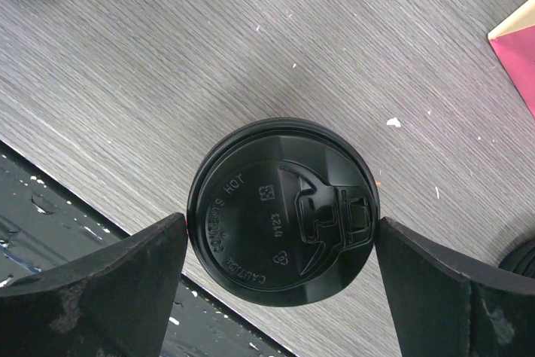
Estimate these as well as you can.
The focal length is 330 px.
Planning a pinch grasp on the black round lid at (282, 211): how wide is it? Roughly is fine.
Approx. 82 millimetres
